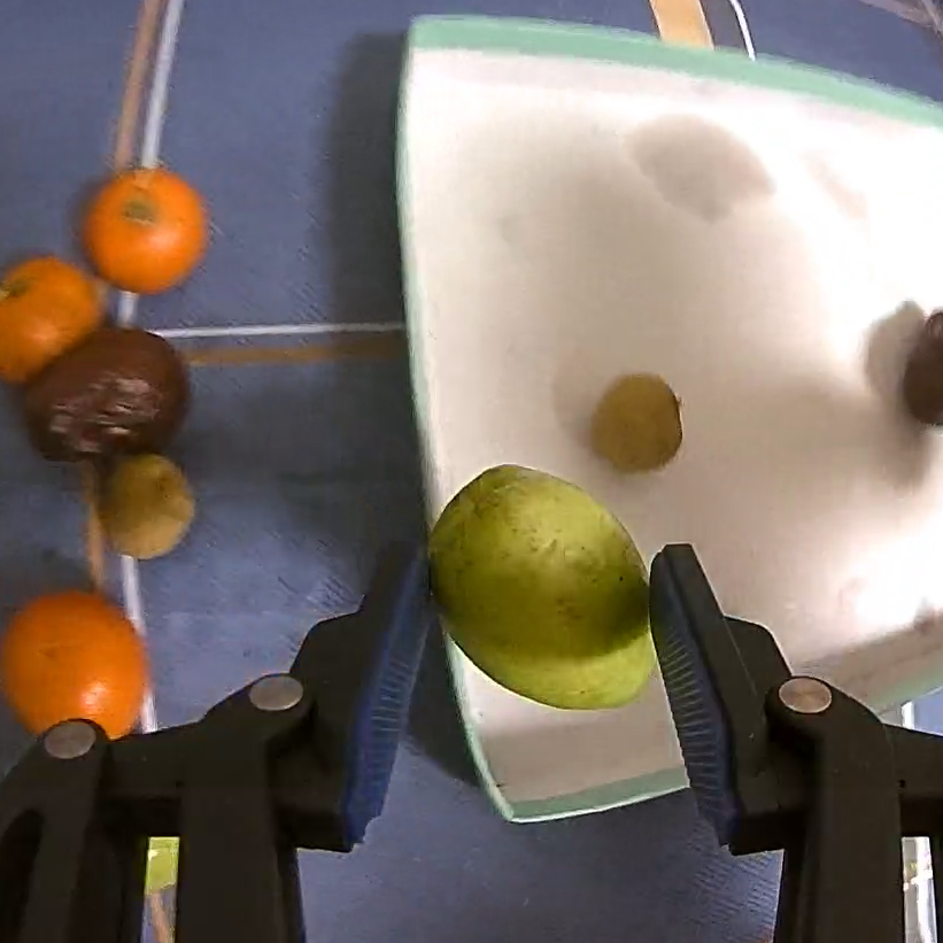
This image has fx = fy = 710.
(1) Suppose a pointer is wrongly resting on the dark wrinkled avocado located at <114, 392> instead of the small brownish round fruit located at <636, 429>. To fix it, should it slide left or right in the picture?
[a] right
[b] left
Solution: a
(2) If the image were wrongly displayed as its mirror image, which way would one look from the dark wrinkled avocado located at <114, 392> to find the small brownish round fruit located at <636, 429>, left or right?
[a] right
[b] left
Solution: b
